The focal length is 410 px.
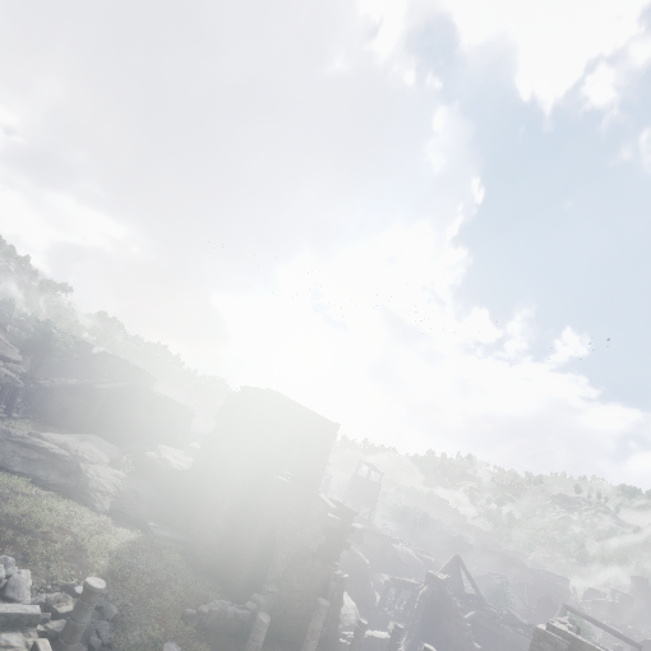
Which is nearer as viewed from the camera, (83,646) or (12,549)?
(83,646)

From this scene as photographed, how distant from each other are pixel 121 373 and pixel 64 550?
53.5m

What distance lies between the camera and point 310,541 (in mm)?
18734

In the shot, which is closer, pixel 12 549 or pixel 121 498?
pixel 12 549

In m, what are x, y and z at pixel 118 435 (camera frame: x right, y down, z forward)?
(-17.68, 9.61, 33.36)

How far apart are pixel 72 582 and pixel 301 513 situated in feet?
33.2

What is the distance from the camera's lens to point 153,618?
1478 centimetres

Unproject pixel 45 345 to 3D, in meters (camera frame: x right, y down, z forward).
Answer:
(-49.54, 4.00, 69.81)

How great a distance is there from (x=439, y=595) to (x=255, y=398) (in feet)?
64.7

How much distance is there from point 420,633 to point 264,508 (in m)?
16.1

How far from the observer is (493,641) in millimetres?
30263

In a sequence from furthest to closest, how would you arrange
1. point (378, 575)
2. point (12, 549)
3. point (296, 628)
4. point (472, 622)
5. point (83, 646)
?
point (378, 575) > point (472, 622) > point (296, 628) > point (12, 549) > point (83, 646)

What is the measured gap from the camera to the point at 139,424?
113 feet

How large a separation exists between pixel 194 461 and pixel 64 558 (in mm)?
11684

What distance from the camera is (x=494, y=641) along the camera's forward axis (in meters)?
30.2

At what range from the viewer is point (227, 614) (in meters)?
16.3

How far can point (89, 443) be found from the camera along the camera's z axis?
2666 cm

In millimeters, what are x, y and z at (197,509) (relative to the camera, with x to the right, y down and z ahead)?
(-7884, 11434, 23886)

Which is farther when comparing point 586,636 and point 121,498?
point 586,636

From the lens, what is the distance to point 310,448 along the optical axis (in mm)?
26182

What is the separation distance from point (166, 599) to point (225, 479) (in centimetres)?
779

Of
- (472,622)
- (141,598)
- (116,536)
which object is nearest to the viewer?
(141,598)

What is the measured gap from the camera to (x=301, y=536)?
19200mm
